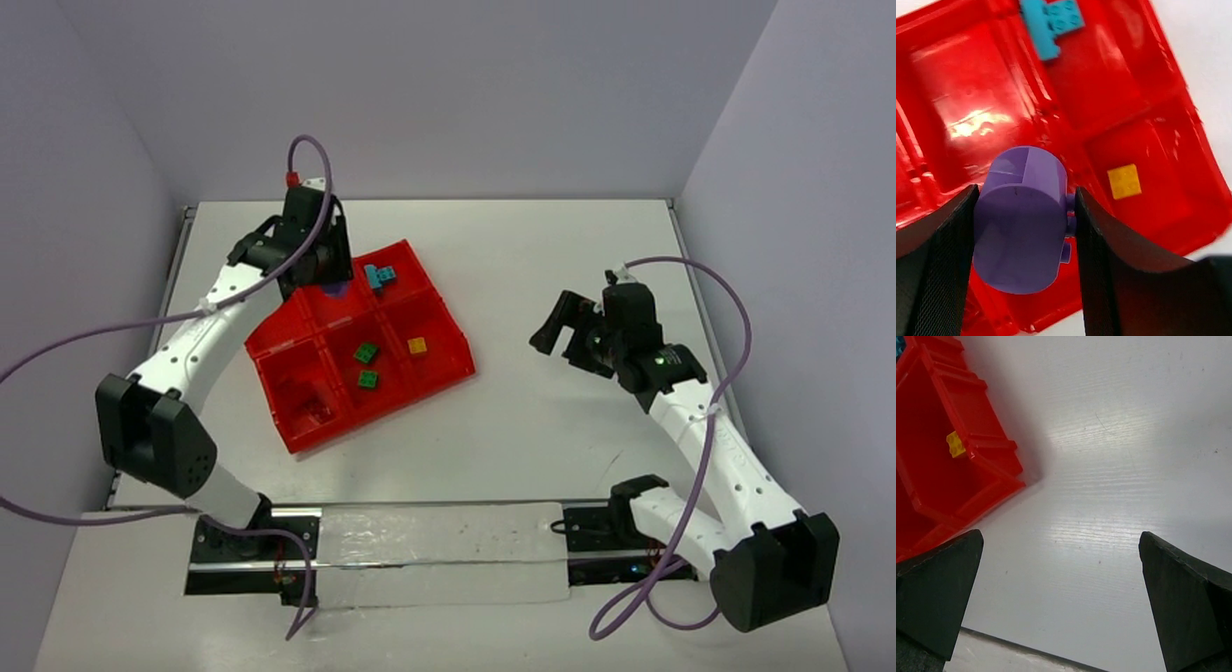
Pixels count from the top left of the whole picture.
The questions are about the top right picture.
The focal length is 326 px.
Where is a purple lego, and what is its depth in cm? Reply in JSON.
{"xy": [1021, 220], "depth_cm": 12.5}
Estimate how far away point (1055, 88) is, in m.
0.350
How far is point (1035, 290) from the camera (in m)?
0.142
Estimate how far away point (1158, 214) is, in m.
0.373
